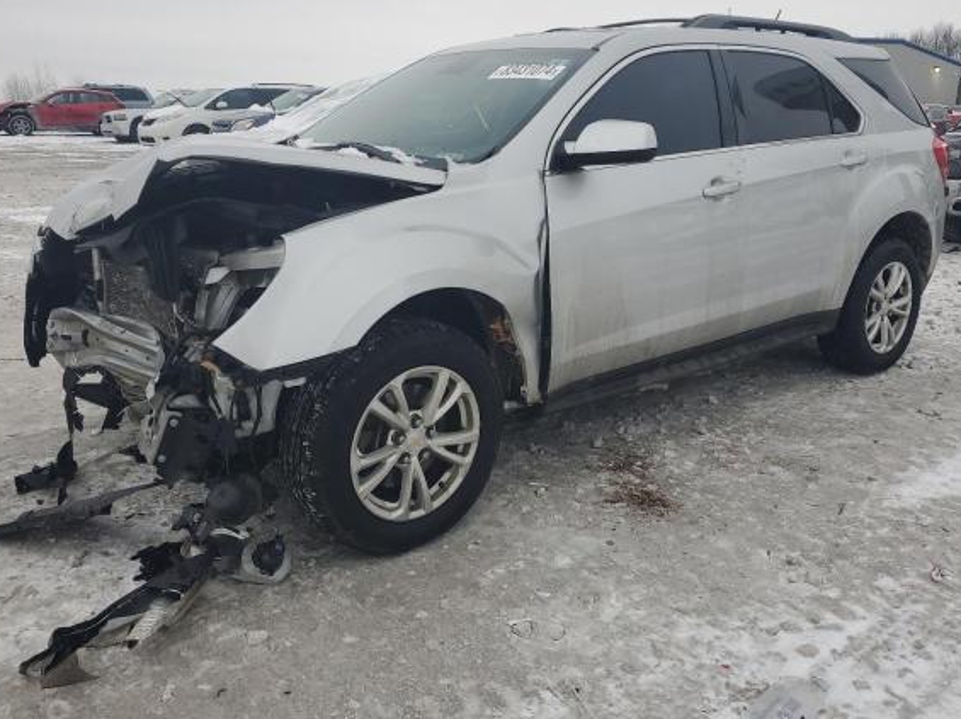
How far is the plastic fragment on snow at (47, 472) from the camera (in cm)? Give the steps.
Opposite edges: (15, 492), (74, 451)
Real size ≈ 28.5 cm
Size in pixels = √((74 − 15)² + (492 − 451)²) = 72 px
Focal length ≈ 850 px
Depth = focal length × real size / size in pixels = 850 × 28.5 / 72 = 336.5 cm
